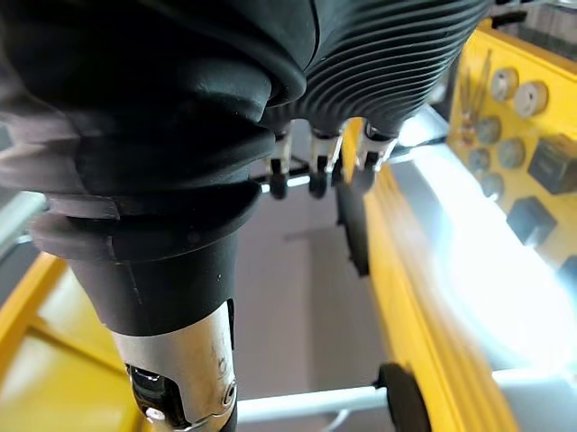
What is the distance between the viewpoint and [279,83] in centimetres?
6.5

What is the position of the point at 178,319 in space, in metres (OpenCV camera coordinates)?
(-0.029, 0.026, 0.076)

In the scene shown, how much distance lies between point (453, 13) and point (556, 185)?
0.792 metres

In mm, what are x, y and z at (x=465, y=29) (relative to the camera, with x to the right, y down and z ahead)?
(55, -60, 80)

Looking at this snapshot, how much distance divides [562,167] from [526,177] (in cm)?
14.5

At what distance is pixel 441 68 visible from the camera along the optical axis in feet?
0.300

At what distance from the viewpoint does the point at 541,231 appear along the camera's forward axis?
2.300 ft

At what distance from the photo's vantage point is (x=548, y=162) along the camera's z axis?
0.610m

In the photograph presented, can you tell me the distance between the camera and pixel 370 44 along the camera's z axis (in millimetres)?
73

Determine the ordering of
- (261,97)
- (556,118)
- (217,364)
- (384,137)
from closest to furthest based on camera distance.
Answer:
(261,97) < (217,364) < (384,137) < (556,118)

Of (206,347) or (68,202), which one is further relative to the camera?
(206,347)

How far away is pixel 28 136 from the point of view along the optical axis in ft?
0.154

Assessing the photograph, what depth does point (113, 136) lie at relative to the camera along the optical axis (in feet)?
0.158

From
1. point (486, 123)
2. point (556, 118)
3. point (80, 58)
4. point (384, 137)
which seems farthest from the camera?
point (486, 123)

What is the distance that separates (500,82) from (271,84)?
983 mm

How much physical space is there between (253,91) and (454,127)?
122.4 cm

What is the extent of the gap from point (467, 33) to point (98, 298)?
131 mm

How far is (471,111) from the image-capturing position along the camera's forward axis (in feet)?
2.989

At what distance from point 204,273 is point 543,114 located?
2.961 ft

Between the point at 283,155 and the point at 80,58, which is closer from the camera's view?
the point at 80,58

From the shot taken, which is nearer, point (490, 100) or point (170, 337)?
point (170, 337)

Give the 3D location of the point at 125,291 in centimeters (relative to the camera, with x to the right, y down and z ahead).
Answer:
(-3.9, 1.6, 6.8)

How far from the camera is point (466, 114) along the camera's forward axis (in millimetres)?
943
